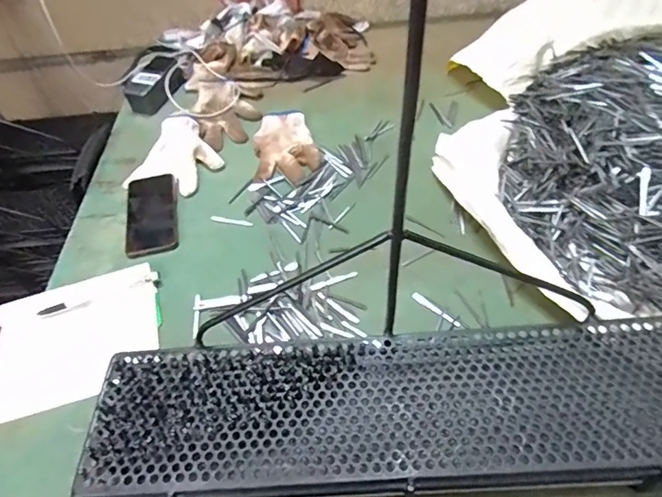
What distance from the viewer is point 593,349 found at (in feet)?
1.56

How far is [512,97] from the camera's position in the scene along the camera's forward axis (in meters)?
0.81

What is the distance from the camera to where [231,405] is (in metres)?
0.45

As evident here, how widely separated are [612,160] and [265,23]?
2.457 ft

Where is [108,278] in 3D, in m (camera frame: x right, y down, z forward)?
(-0.311, 0.042, 0.645)

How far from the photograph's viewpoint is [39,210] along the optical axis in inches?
43.28

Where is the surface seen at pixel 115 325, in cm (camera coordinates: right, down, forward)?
(-29.7, 10.6, 63.4)

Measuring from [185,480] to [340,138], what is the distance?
601mm

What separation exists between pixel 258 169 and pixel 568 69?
1.862 feet

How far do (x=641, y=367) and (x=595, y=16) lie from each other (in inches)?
31.81

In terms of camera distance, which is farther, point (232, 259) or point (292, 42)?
point (292, 42)

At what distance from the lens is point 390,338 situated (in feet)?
1.63

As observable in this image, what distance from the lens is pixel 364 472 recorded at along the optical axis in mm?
407

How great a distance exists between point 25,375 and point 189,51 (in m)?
0.74

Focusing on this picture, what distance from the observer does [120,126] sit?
35.15 inches

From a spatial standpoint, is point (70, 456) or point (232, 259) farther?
point (232, 259)

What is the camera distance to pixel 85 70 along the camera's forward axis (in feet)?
3.87

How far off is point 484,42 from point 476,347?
683mm

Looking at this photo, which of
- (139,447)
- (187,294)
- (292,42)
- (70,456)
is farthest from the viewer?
(292,42)

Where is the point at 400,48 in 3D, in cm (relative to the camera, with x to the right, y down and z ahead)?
(15.0, -43.6, 100.4)

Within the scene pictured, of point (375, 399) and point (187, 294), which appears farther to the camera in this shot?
point (187, 294)

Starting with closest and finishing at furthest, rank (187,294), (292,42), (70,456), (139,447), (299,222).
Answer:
1. (139,447)
2. (70,456)
3. (187,294)
4. (299,222)
5. (292,42)

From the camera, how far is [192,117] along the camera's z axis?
0.88m
